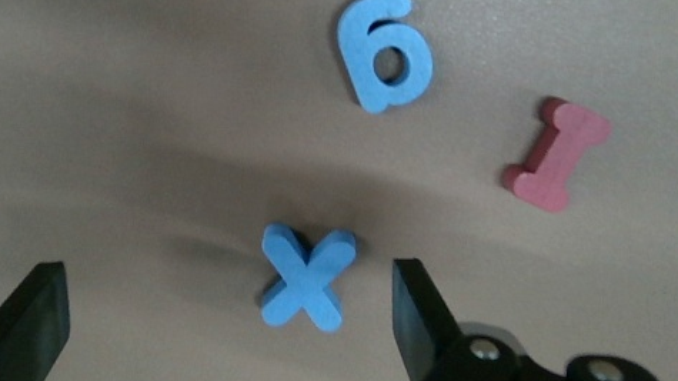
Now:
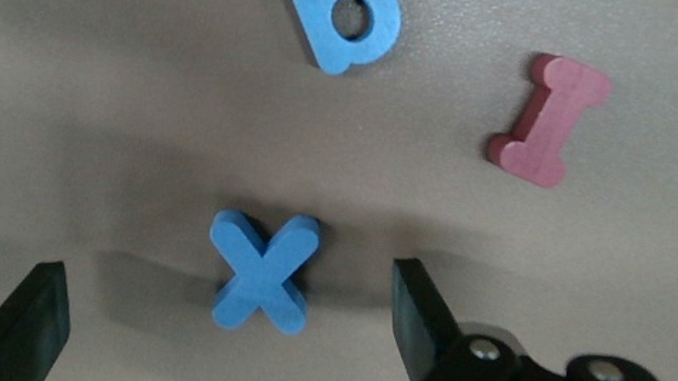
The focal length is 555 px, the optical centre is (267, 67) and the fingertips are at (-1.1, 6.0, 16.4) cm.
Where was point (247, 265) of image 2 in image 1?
[293, 272]
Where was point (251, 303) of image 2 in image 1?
[296, 304]
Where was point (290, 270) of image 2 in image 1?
[330, 277]
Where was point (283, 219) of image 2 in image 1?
[323, 231]
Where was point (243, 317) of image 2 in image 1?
[288, 316]
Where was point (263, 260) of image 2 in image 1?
[307, 268]
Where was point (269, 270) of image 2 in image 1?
[311, 277]
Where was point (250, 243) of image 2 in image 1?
[296, 253]
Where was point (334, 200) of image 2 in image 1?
[368, 218]
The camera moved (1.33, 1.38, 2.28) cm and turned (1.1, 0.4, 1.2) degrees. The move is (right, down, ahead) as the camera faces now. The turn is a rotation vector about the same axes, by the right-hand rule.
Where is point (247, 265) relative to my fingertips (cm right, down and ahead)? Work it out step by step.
Same point in image 1: (293, 272)
Lens distortion: small
With the camera's turn undone = (293, 272) rotated by (-1.1, -0.4, -1.2) degrees = (294, 284)
Parallax in x = 294 - 247 = 47 px
Pixels from centre = 294 - 267 = 27 px
Depth = (focal length × move right - pixels from centre × move ahead) / parallax = (555 × 1.33 - 27 × 2.28) / 47 = (738.15 - 61.56) / 47 = 676.59 / 47 = 14.4 cm
Right of the camera = (x - centre x) × depth / focal length = (247 - 267) × 14.4 / 555 = -0.5 cm
Down from the camera = (y - centre y) × depth / focal length = (265 - 67) × 14.4 / 555 = 5.1 cm
From the fingertips = (right, down, depth) - fingertips = (-0.5, 5.1, 14.4) - (-1.1, 6.0, 16.4) = (0.6, -0.9, -2.0) cm
Between the fingers? maybe
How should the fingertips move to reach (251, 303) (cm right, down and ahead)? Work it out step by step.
Same point in image 1: (296, 304)
Lens distortion: small
With the camera's turn undone = (296, 304) rotated by (-1.1, -0.4, -1.2) degrees = (297, 316)
Parallax in x = 297 - 251 = 46 px
Pixels from centre = 297 - 267 = 30 px
Depth = (focal length × move right - pixels from centre × move ahead) / parallax = (555 × 1.33 - 30 × 2.28) / 46 = (738.15 - 68.4) / 46 = 669.75 / 46 = 14.6 cm
Right of the camera = (x - centre x) × depth / focal length = (251 - 267) × 14.6 / 555 = -0.4 cm
Down from the camera = (y - centre y) × depth / focal length = (303 - 67) × 14.6 / 555 = 6.2 cm
From the fingertips = (right, down, depth) - fingertips = (-0.4, 6.2, 14.6) - (-1.1, 6.0, 16.4) = (0.7, 0.2, -1.8) cm
Between the fingers? yes
